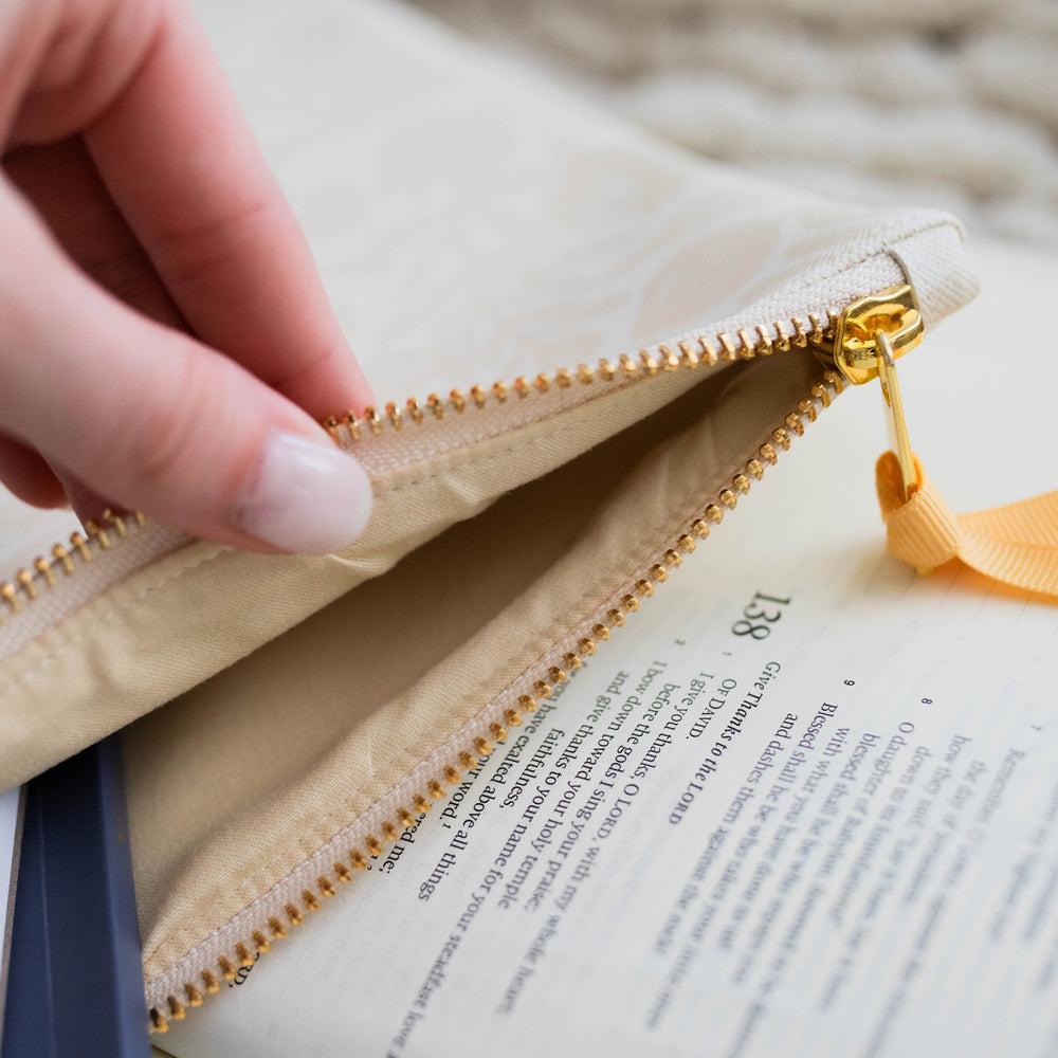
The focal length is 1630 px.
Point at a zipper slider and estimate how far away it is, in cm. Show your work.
Position in the image: (878, 358)
Endpoints: (868, 296), (906, 502)
Size in the image = sqrt((906 - 868)^2 + (502 - 296)^2) = 209 px
True size ≈ 2.2 cm
Distance from the camera = focal length * true size / size in the image = 1630 * 2.2 / 209 = 17.2 cm
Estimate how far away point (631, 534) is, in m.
0.176
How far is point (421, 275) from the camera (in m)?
0.232
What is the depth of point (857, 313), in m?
0.169
